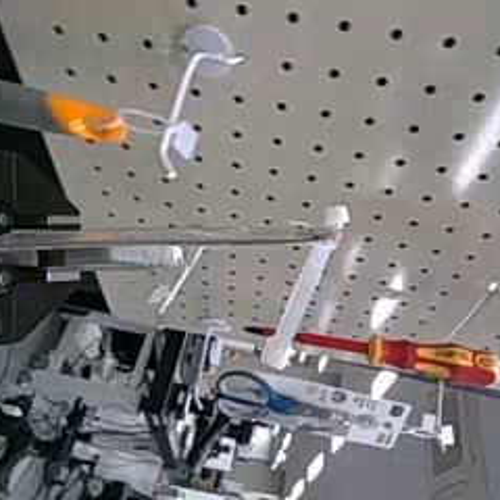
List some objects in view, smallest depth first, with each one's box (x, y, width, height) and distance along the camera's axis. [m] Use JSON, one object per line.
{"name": "white pegboard hook", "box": [158, 25, 88, 154], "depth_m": 0.268}
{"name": "orange gray handled tool", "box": [246, 327, 254, 58], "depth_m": 0.339}
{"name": "blue handled scissors", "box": [217, 371, 91, 48], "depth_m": 0.488}
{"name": "white pegboard hook", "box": [185, 319, 46, 91], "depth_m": 0.548}

